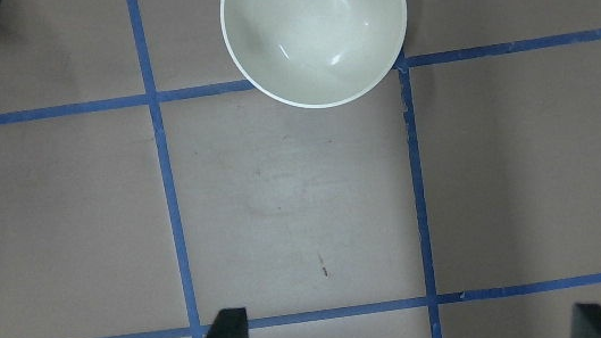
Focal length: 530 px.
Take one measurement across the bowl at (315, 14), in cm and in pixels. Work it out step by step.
Actual size ≈ 15.6 cm
Edges: (220, 13), (406, 13)
Apparent size = 406 − 220 = 186 px
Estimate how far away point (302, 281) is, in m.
0.528
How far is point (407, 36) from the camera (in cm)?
49.9
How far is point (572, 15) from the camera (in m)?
0.493
